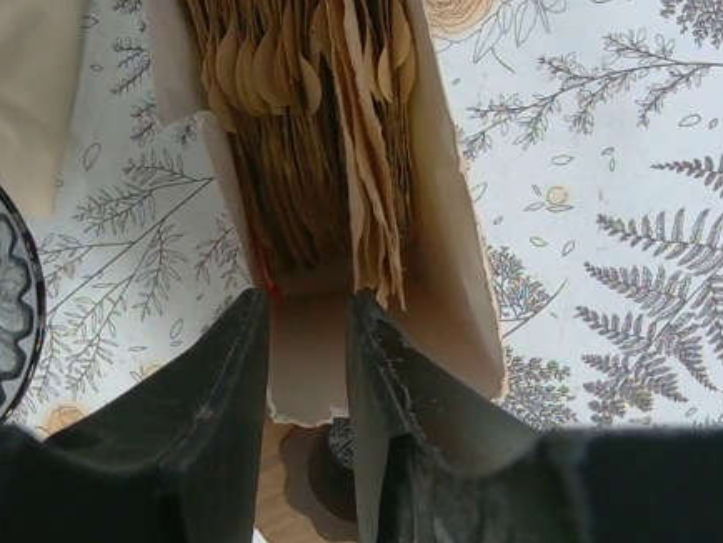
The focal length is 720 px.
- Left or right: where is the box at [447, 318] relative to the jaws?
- Right
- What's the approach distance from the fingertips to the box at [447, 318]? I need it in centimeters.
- 1.1 cm
